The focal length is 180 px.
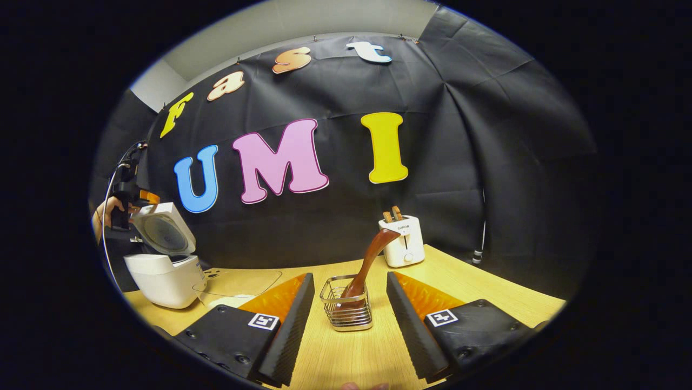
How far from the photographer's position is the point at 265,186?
62.5 centimetres

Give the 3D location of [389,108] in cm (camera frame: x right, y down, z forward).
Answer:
(17.5, -43.1, 61.6)

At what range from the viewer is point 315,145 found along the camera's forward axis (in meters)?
0.627

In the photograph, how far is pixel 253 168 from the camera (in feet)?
1.992

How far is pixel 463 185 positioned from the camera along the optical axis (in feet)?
1.922

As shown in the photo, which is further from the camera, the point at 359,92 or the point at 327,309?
the point at 359,92

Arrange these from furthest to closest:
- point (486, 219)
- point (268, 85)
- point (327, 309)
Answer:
point (268, 85) > point (486, 219) > point (327, 309)

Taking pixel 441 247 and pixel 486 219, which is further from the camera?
pixel 441 247

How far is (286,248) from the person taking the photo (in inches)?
26.77

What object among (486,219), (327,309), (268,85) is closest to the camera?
(327,309)

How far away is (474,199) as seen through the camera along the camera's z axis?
0.568 m

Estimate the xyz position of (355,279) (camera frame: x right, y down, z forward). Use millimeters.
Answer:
(12, 140, 239)

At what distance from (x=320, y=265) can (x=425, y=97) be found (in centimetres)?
96.9

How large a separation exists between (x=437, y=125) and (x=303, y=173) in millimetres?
597

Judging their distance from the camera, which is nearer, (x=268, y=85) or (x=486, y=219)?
(x=486, y=219)

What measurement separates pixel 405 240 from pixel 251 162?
652 mm

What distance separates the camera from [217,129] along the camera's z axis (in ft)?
1.872

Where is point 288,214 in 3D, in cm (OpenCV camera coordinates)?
(-23.3, 6.9, 65.4)

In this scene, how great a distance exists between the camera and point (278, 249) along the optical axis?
0.678 m

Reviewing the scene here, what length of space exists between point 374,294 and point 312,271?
0.354 metres

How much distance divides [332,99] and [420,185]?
54.5cm

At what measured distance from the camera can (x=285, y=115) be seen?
0.608 metres

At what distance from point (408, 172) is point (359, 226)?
320mm
